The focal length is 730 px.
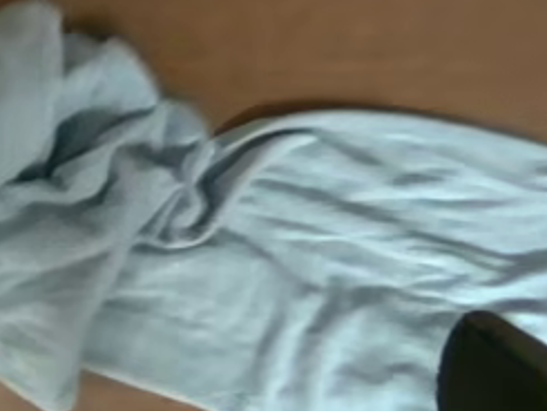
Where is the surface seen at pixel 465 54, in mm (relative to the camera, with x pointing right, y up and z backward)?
(103, 83, -406)

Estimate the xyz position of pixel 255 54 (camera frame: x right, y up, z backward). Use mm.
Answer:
(-11, 86, -412)

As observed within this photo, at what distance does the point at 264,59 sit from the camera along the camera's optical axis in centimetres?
41.2

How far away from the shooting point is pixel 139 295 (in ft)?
1.39

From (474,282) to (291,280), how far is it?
0.322 feet

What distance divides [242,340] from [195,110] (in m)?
0.13

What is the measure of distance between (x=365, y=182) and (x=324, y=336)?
0.292ft

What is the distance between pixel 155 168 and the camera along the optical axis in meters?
0.41

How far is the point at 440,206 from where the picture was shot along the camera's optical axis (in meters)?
0.41

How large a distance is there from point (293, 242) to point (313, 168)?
43 mm

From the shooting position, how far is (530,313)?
414 mm

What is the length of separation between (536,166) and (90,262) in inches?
9.80

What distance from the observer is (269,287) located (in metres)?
0.42

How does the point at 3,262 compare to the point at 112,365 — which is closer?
the point at 3,262

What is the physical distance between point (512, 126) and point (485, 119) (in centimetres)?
1.4

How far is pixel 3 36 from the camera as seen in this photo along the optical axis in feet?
1.30

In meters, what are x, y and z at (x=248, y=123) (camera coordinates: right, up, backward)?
(-0.015, 0.047, -0.415)

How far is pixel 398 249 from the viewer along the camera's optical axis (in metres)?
0.41

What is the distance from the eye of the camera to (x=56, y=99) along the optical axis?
15.57 inches
